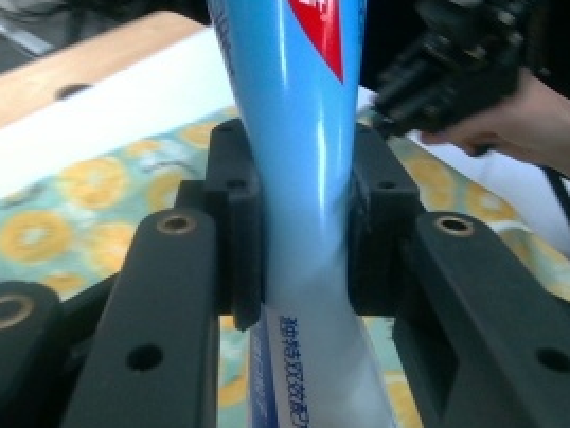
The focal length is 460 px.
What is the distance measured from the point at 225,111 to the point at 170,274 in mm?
395

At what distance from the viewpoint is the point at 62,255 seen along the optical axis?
302 mm

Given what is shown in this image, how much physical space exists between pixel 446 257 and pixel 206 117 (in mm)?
382

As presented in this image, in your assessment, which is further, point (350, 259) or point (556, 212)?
point (556, 212)

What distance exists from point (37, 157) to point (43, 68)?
16.7cm

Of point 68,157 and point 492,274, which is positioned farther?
point 68,157

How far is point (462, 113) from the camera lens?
1.016ft

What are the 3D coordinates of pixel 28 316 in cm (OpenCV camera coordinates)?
(-3.5, 1.4, 6.0)

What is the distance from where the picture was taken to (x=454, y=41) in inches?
11.48

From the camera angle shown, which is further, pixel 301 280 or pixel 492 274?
pixel 301 280

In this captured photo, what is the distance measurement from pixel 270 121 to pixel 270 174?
0.011 meters

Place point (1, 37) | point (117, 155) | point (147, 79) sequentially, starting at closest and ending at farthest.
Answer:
point (117, 155) → point (147, 79) → point (1, 37)

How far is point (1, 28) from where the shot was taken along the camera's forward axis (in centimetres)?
146.9

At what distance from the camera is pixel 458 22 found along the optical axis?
28.1cm

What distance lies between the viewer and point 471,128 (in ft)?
1.085

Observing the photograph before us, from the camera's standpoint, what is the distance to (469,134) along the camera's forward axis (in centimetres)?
34.0

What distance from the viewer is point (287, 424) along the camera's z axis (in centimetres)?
9.6

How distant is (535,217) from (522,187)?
0.134 ft

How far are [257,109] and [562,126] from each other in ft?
1.039

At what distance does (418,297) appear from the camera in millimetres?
82

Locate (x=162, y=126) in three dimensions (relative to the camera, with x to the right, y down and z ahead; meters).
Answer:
(-0.121, -0.086, 0.442)

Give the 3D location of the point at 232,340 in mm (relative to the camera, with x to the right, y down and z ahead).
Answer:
(-35, 81, 297)

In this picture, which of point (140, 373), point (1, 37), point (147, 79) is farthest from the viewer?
point (1, 37)
